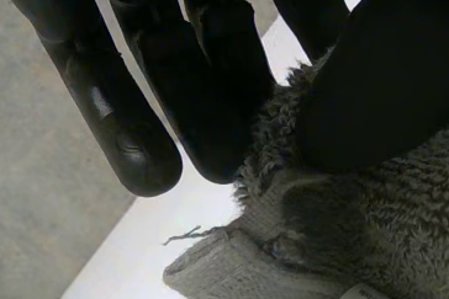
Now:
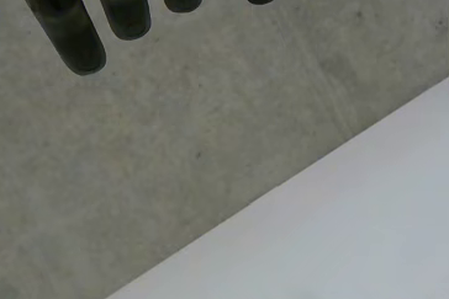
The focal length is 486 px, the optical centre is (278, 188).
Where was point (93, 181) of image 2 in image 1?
[33, 106]
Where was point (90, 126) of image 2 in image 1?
[0, 35]
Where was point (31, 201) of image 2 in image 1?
out of view
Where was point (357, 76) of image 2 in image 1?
out of view
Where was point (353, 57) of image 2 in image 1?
out of view
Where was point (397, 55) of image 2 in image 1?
out of view
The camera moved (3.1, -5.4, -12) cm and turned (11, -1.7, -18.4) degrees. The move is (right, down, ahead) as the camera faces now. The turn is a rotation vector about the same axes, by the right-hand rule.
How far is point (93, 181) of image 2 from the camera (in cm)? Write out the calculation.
Match in image 1: (33, 106)
Lens distortion: small
Corrected for the turn = (33, 106) rotated by (-11, 1.7, 18.4) degrees = (79, 131)
Shift in y = 131 - 181 = -50 px
Pixels from centre = 131 - 188 = -57 px
Depth = (focal length · move down - pixels from centre · move ahead) / shift = (486 · (-5.4) - (-57) · (-12)) / (-50) = (-2624.4 - 684) / (-50) = -3308.4 / (-50) = 66.2 cm
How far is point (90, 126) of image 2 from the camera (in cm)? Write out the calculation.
Match in image 1: (0, 35)
Lens distortion: small
Corrected for the turn = (0, 35) rotated by (-11, 1.7, 18.4) degrees = (77, 62)
Shift in y = 62 - 126 = -64 px
Pixels from centre = 62 - 188 = -126 px
Depth = (focal length · move down - pixels from centre · move ahead) / shift = (486 · (-5.4) - (-126) · (-12)) / (-64) = (-2624.4 - 1512) / (-64) = -4136.4 / (-64) = 64.6 cm
